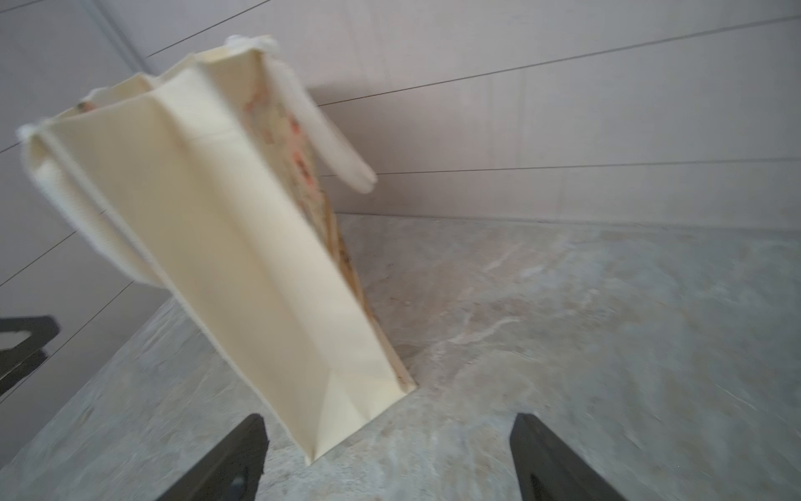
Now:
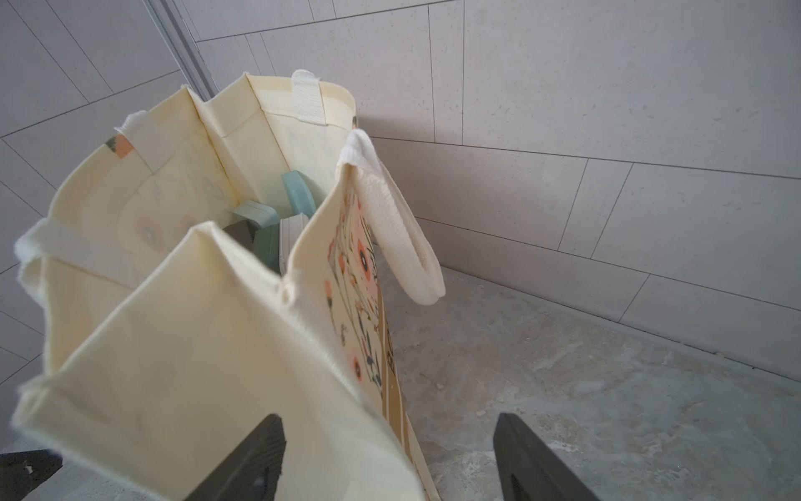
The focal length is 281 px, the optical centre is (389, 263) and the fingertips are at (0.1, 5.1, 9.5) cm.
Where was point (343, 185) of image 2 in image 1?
[252, 67]
